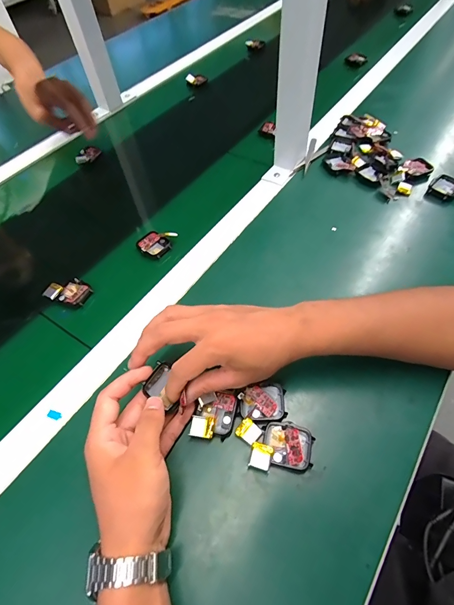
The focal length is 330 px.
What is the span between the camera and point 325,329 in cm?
29.5

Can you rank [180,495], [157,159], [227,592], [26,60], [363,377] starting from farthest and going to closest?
1. [157,159]
2. [26,60]
3. [363,377]
4. [180,495]
5. [227,592]

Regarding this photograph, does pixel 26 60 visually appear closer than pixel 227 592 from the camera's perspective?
No

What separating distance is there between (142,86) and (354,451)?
0.79 metres

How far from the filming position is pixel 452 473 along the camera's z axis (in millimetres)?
467

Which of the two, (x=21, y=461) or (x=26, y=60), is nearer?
(x=21, y=461)

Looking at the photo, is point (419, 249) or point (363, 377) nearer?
point (363, 377)

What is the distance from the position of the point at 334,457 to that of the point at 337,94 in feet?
2.72

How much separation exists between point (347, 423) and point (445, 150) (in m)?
0.48

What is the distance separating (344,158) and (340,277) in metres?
0.23

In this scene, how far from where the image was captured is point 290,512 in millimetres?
285

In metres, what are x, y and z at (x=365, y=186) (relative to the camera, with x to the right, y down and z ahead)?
(0.211, -0.178, 0.501)

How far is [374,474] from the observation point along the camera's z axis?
0.30 m

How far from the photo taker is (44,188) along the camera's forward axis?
94.0 centimetres

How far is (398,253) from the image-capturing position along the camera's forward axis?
42.8cm

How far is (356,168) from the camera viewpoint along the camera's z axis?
0.52 metres

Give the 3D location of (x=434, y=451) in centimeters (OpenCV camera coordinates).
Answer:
(31.1, 22.4, 49.2)

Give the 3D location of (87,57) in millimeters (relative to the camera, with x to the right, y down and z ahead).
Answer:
(-262, -458, 612)

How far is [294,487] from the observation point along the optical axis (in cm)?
29.2

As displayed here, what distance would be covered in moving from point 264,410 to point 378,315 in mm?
139

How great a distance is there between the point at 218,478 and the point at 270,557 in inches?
2.86

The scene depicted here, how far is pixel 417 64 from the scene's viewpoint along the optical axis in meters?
0.64

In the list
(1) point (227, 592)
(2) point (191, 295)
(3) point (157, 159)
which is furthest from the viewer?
(3) point (157, 159)
